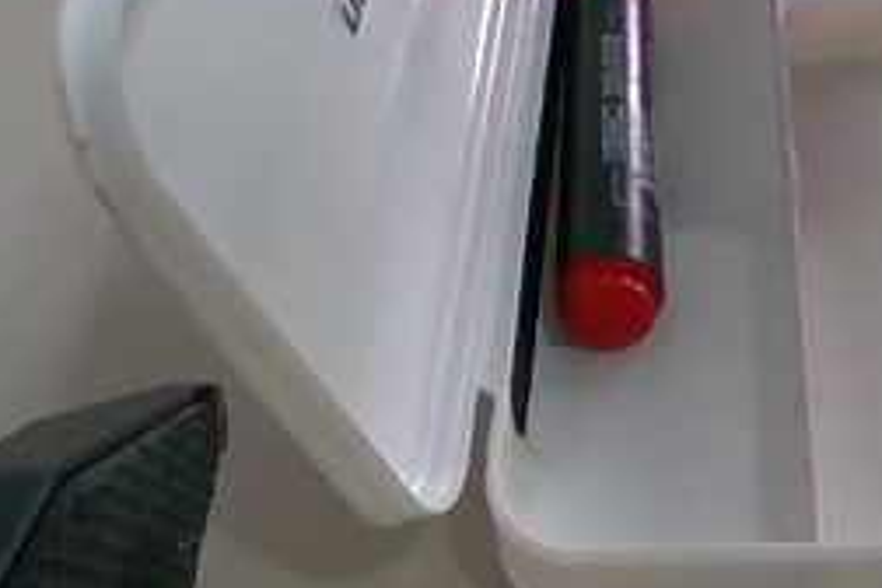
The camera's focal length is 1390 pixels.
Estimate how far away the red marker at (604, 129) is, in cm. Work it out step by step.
Real size ≈ 1.5 cm
Edges: (558, 129), (649, 129)
Size in pixels = 649 - 558 = 91 px
Distance = focal length · real size / size in pixels = 1390 · 1.5 / 91 = 22.9 cm
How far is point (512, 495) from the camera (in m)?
0.189
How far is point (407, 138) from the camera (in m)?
0.193
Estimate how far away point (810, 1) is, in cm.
25.3
